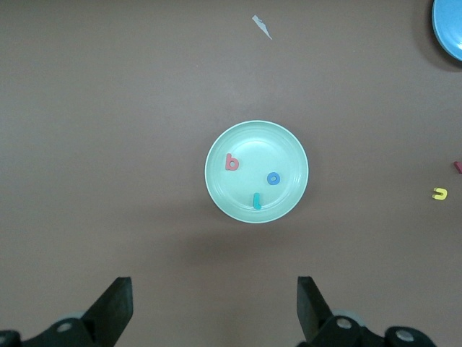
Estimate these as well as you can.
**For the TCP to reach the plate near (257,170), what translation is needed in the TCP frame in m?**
0.057 metres to the right, 0.040 metres up and 0.394 metres forward

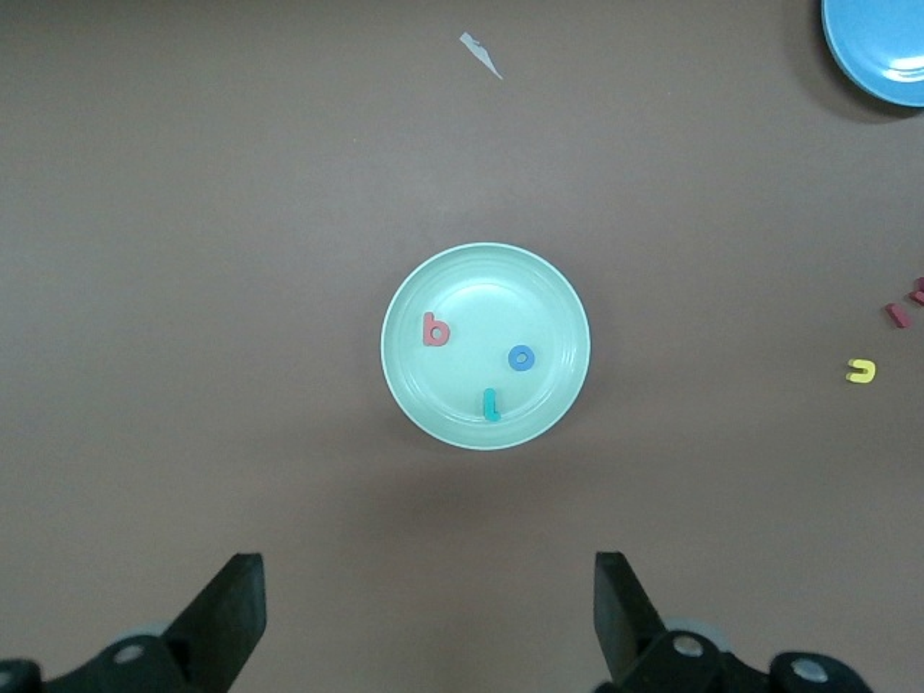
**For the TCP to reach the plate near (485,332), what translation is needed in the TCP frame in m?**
0.028 metres to the right, 0.048 metres up and 0.389 metres forward

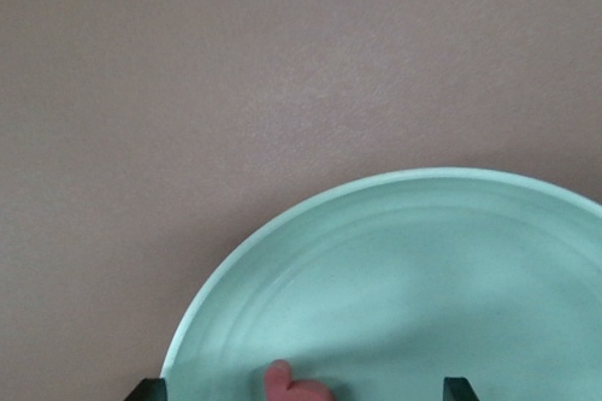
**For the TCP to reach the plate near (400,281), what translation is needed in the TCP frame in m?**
0.034 metres to the right, 0.036 metres up and 0.010 metres forward

